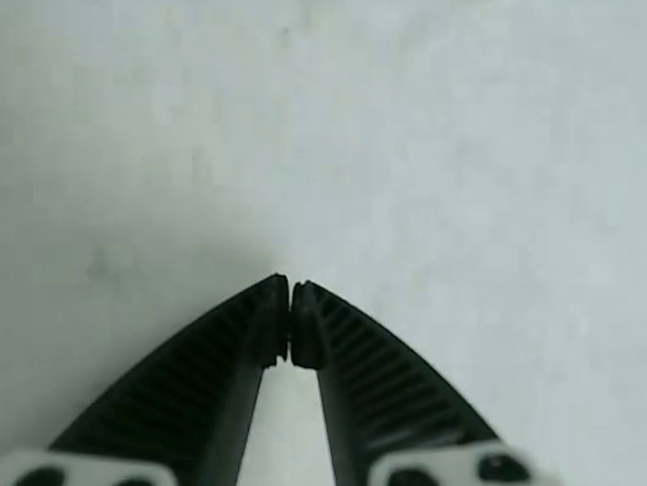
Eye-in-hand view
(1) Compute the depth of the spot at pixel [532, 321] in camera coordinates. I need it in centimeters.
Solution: It's 15.4 centimeters away.
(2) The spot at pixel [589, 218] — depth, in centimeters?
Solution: About 15.7 centimeters.
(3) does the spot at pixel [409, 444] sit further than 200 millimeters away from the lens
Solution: No
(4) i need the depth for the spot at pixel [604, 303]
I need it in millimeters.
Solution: 157 millimeters or so.
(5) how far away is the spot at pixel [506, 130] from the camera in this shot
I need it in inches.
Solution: About 6.0 inches.
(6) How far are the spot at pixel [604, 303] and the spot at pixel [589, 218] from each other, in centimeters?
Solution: About 2.4 centimeters.
